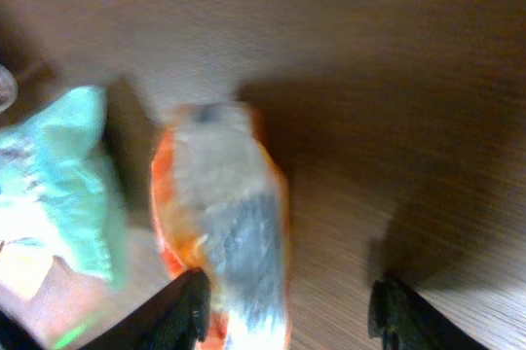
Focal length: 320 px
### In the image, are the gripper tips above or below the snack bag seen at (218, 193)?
below

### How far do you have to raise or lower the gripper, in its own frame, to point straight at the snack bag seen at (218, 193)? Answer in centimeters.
up: 2.8

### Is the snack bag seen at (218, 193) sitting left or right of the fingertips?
left

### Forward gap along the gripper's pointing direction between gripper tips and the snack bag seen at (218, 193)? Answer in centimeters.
0.8

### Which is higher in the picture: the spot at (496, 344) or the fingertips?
the fingertips

